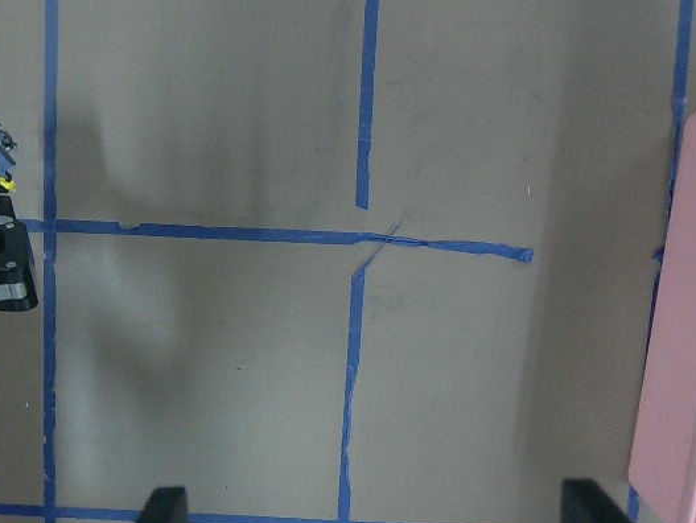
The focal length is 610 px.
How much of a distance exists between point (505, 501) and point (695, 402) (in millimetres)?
170

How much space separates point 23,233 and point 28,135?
11.6 centimetres

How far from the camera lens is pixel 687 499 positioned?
404 millimetres

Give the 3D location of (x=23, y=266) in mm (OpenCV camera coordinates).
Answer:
(-203, 3, 376)

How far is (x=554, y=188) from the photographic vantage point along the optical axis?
479 millimetres

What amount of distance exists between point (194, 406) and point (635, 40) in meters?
0.441

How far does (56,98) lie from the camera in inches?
18.21

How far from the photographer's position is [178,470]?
49.1 cm

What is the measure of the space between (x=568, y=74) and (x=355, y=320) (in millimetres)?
247

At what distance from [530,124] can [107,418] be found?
1.328 feet

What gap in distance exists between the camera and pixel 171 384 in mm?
485

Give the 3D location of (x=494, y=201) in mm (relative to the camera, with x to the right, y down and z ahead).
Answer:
(113, -46, 479)

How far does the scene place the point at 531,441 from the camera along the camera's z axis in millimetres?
497

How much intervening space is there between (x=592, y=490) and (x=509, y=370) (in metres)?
0.362

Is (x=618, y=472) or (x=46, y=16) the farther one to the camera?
(x=618, y=472)

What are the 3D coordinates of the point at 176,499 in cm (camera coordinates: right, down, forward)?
(-3.9, 5.4, 13.6)

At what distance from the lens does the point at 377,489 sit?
19.57 inches

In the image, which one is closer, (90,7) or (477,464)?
(90,7)

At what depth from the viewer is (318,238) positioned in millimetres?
478

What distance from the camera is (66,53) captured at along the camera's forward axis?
46.0cm
